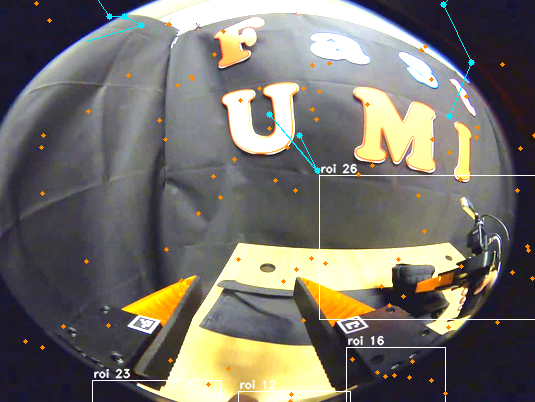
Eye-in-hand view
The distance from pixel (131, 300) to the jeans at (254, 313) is 0.48 m.
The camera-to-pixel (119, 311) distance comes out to 0.05 m.
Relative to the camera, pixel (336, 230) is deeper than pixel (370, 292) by 0.26 m.
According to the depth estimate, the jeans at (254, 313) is 0.38 m from the camera.
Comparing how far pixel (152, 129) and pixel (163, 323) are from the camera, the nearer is pixel (163, 323).
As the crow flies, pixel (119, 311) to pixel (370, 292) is 0.61 m.
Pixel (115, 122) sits 0.36 m from the camera.
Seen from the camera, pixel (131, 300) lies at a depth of 0.42 m.
